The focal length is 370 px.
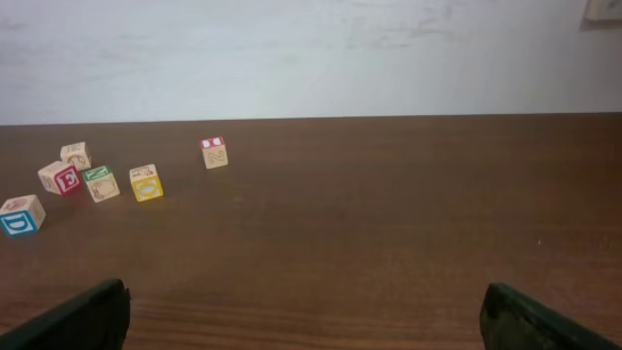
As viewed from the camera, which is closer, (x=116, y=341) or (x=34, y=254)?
(x=116, y=341)

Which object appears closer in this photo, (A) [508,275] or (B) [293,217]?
(A) [508,275]

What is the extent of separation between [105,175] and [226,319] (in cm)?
25.7

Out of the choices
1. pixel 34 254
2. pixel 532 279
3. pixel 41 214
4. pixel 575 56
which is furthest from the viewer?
pixel 575 56

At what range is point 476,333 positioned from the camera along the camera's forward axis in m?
0.273

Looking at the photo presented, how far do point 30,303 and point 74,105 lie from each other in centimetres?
44.3

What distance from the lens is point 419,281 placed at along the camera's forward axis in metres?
0.318

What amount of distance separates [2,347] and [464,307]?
0.298m

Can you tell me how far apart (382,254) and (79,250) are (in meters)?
0.302

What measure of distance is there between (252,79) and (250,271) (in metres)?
0.363

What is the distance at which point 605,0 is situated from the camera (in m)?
0.499

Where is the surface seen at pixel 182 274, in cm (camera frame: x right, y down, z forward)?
(-11.7, 9.0, 33.6)

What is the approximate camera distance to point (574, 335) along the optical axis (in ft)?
0.221

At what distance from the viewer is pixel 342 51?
0.568 metres

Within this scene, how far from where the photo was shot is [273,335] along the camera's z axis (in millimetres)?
279

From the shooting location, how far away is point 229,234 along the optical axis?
380mm

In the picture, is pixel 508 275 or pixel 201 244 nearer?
pixel 508 275

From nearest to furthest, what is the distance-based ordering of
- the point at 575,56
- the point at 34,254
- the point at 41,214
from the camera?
the point at 34,254, the point at 41,214, the point at 575,56

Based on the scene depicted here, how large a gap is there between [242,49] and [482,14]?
36.0 cm

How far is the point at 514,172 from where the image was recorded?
0.456m

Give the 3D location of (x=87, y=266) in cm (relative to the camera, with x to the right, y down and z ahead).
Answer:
(-21.5, 8.7, 35.0)

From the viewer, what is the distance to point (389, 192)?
16.99 inches

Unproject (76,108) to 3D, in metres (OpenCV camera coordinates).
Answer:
(-0.421, -0.119, 0.647)
